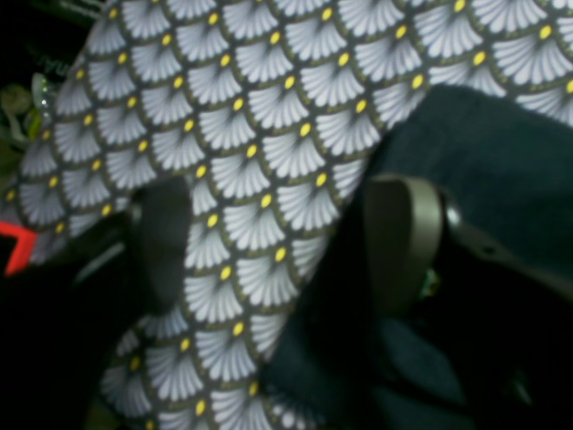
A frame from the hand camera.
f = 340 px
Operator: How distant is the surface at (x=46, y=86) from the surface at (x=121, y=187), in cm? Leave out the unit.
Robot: 69.6
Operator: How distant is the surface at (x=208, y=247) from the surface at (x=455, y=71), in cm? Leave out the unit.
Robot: 14.4
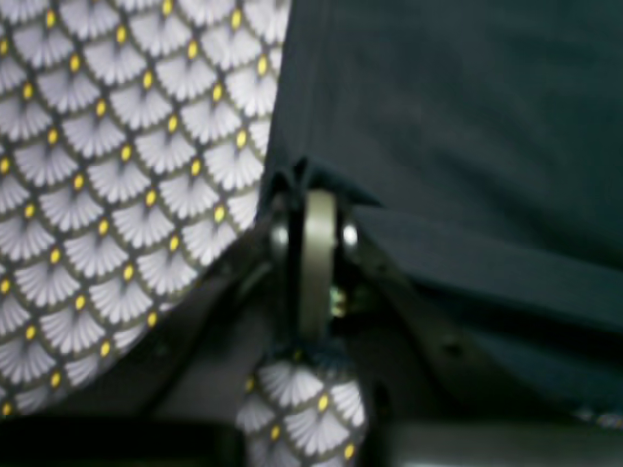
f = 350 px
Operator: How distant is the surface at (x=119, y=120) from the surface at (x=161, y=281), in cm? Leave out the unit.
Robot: 8.9
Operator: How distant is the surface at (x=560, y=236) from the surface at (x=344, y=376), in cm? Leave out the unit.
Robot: 13.0
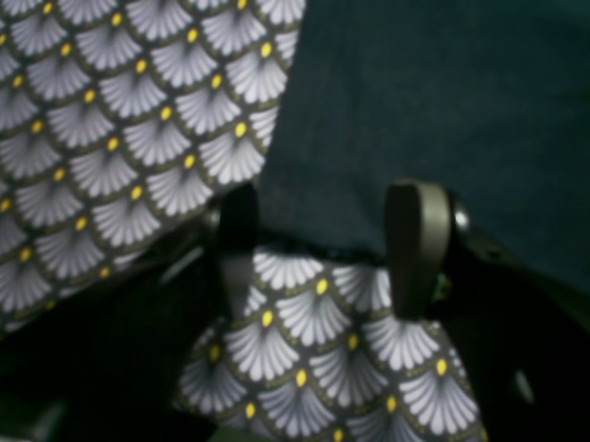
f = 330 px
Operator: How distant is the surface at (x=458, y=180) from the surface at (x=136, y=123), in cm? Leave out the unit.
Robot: 15.2
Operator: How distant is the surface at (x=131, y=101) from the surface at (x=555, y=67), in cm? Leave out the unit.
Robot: 19.9
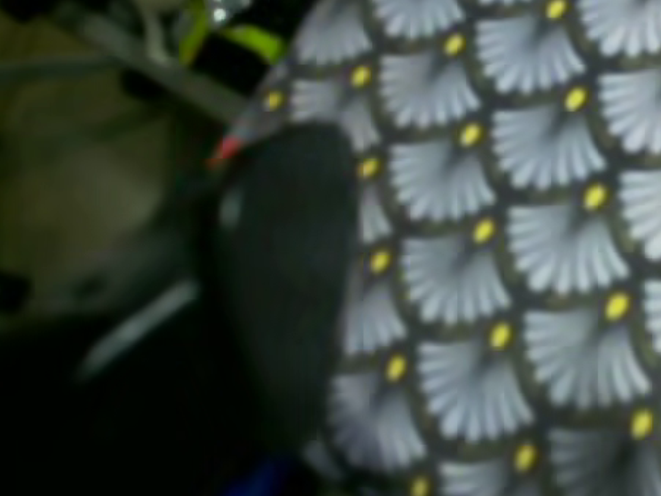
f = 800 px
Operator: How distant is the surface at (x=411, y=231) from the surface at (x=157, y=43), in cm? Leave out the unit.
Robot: 77.0
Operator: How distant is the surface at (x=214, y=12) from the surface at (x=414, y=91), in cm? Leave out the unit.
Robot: 69.7
